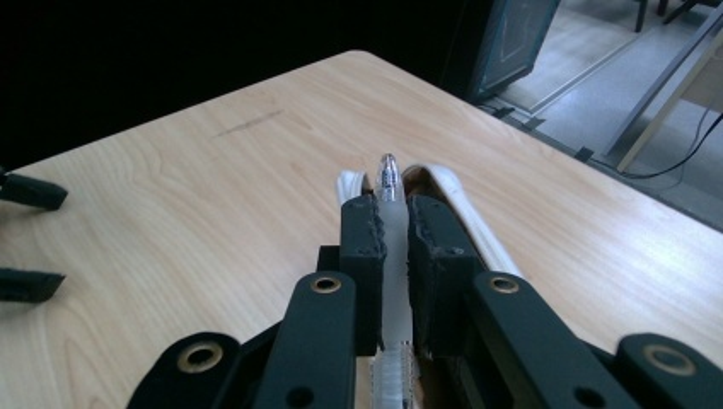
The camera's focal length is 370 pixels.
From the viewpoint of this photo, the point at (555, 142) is 156.0 cm away.
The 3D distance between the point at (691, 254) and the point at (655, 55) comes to 261.5 cm.
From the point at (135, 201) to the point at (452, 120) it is 35.5 cm.
